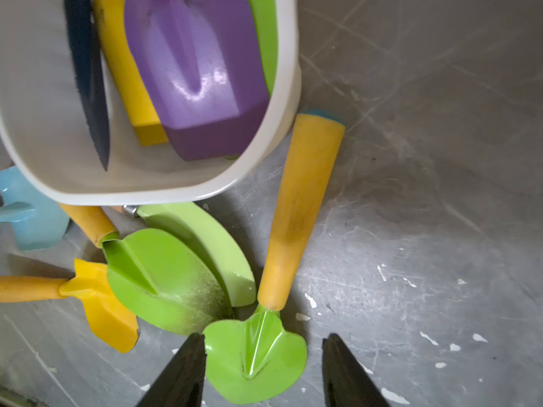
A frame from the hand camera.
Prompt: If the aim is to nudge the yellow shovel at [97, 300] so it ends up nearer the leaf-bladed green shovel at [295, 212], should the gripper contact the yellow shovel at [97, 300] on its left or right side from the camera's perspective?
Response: left

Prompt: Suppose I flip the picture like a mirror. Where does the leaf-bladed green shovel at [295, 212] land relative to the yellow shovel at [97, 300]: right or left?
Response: left

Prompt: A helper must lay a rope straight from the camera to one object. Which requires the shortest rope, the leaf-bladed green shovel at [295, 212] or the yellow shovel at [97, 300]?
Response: the leaf-bladed green shovel

